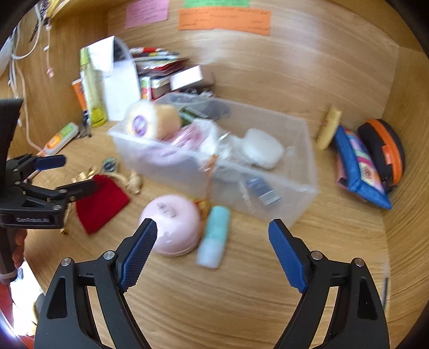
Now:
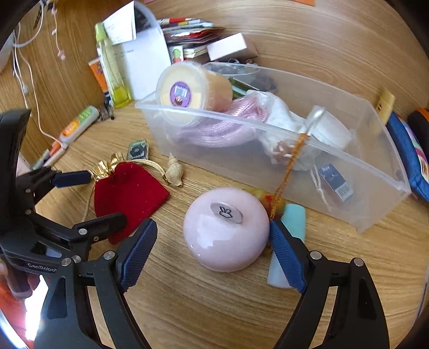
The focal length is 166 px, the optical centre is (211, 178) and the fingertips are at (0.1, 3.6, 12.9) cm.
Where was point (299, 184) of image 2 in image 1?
[228, 192]
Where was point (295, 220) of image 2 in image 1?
[218, 219]
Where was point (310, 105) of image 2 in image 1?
[248, 127]
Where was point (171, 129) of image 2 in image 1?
[132, 151]
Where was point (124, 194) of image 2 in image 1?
[97, 199]
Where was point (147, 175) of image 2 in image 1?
[114, 185]
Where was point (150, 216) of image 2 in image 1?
[114, 215]
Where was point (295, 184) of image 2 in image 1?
[224, 192]
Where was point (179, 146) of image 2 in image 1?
[139, 163]
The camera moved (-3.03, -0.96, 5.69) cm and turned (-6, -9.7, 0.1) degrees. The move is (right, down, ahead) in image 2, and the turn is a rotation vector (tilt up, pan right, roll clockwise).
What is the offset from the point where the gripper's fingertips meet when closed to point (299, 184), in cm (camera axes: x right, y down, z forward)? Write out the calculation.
Same point in image 1: (228, 192)
Lens distortion: too large to triangulate
Estimated depth ≈ 12.1 cm
Right of the camera ≈ 7.1 cm
Down from the camera ≈ 0.5 cm
From the fingertips = (right, down, depth) - fingertips = (7.1, 0.5, 12.1) - (0.1, 3.6, 12.9) = (7.0, -3.1, -0.8) cm
Between the fingers? no
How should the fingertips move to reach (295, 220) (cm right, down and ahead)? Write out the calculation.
Same point in image 1: (218, 219)
Lens distortion: too large to triangulate
Estimated depth ≈ 12.1 cm
Right of the camera ≈ 6.9 cm
Down from the camera ≈ 3.5 cm
From the fingertips = (right, down, depth) - fingertips = (6.9, 3.5, 12.1) - (0.1, 3.6, 12.9) = (6.8, -0.1, -0.8) cm
Between the fingers? no
